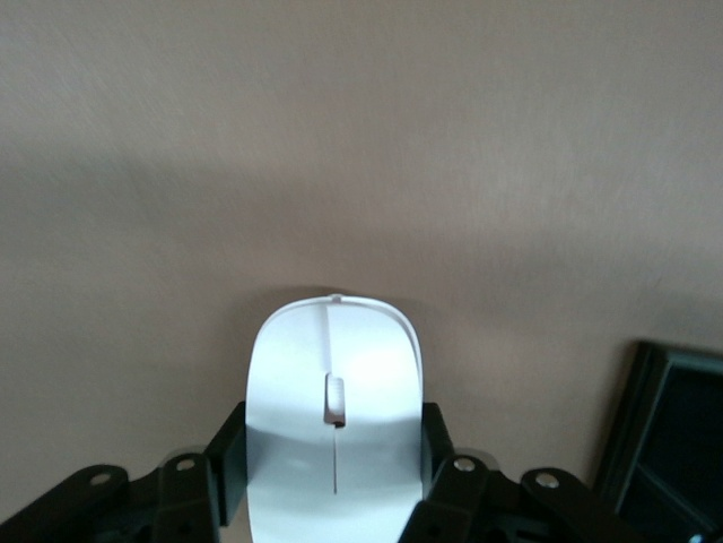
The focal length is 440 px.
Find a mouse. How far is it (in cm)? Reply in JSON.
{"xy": [334, 384], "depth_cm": 13.1}
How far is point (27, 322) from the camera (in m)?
0.155
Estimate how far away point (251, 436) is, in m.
0.132
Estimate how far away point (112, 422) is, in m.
0.163
